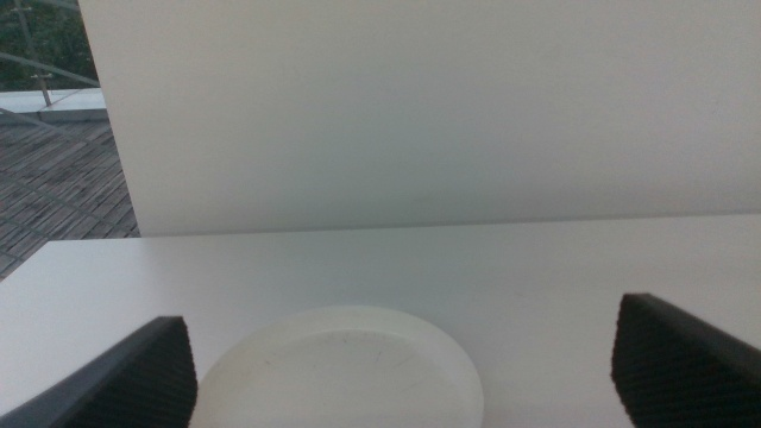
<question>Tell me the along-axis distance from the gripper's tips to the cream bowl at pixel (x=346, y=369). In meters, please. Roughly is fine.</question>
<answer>0.22 m along the approach axis.</answer>
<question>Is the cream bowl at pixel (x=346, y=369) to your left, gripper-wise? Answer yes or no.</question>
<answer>yes</answer>
